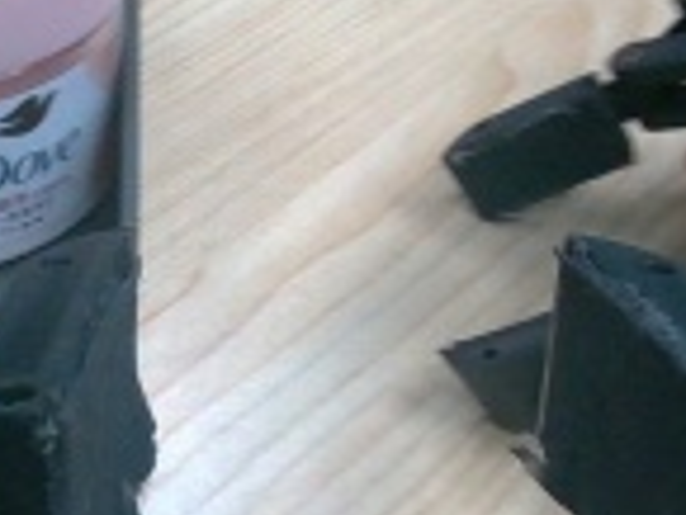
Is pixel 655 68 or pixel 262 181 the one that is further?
pixel 262 181

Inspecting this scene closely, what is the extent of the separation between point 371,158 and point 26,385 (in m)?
0.203

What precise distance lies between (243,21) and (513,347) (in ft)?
0.515

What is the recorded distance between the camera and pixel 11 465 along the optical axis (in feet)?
0.242

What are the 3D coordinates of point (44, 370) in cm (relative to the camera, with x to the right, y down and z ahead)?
(-2.4, 0.9, 7.9)

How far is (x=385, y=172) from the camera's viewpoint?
0.271 m

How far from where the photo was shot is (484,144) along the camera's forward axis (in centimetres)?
24.8

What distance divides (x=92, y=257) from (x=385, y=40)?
0.225 metres

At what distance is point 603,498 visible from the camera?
0.096 meters

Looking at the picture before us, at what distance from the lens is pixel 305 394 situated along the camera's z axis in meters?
0.213

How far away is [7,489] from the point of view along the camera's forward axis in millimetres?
74

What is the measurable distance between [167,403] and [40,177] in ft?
0.179

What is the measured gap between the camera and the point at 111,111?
0.224 meters

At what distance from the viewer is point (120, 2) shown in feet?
0.694

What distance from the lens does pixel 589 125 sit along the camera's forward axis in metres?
0.243

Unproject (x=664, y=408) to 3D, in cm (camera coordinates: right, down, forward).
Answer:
(2.6, 1.2, 8.5)

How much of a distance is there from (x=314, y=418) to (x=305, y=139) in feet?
0.300

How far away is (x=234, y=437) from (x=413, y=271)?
2.59 inches

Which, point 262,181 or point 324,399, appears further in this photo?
point 262,181

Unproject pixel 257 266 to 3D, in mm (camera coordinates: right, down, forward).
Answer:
(-20, 2, 237)
